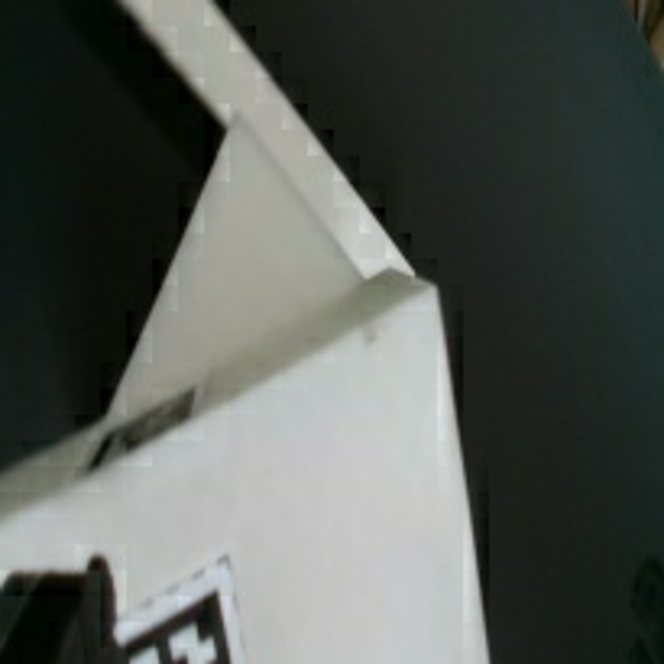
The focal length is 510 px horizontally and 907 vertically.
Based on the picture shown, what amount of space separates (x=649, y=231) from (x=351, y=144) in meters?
0.182

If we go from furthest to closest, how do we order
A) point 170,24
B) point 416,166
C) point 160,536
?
1. point 416,166
2. point 170,24
3. point 160,536

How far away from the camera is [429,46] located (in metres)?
0.262

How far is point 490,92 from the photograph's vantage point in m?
0.271

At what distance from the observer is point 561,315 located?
0.293 m

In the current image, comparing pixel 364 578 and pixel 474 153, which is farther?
pixel 474 153

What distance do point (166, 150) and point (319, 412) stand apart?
16.8 cm

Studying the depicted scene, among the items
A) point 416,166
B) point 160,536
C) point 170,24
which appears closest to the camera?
point 160,536

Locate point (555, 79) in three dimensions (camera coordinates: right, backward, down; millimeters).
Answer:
(122, -279, -78)

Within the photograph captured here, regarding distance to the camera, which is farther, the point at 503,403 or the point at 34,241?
the point at 503,403

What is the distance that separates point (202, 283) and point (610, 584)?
0.296 meters

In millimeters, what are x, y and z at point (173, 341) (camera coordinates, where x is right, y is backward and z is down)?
(-37, -120, 1)

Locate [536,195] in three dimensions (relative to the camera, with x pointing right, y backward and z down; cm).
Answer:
(11.3, -28.3, -4.2)

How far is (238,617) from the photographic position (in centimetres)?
9.9

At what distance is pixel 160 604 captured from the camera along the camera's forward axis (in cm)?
9.6

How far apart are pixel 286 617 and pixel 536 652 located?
25.8 centimetres

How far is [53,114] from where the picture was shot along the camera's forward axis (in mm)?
230

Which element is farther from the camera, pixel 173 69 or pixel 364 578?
pixel 173 69

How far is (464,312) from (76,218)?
0.196 m

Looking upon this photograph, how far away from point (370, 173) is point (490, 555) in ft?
0.469

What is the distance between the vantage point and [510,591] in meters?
0.301

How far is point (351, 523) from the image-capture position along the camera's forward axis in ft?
0.338

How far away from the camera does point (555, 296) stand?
29.1cm
